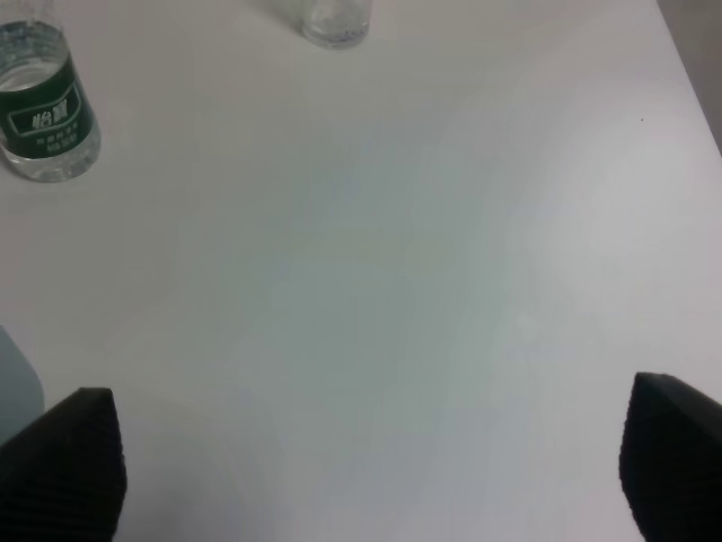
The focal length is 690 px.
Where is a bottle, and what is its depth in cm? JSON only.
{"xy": [334, 23], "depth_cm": 46.1}
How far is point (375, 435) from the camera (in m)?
0.317
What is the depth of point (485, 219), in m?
0.398
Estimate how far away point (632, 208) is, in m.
0.411
